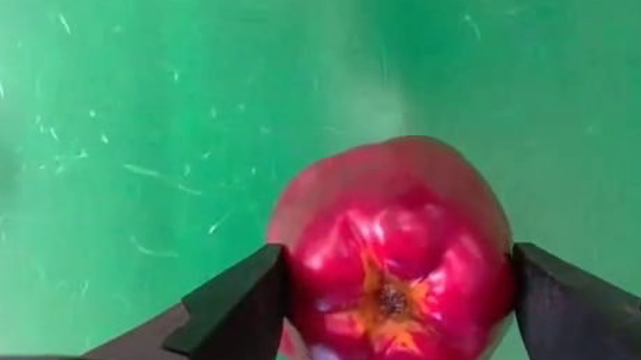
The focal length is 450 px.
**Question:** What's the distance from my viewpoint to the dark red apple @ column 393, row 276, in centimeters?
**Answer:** I'd estimate 9.1 cm.

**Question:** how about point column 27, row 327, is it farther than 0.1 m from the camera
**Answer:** yep

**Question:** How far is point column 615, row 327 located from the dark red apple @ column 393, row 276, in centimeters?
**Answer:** I'd say 4.0 cm.

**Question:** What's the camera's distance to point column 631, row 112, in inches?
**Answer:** 6.3 in or so.

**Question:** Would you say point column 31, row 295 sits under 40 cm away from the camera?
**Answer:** yep

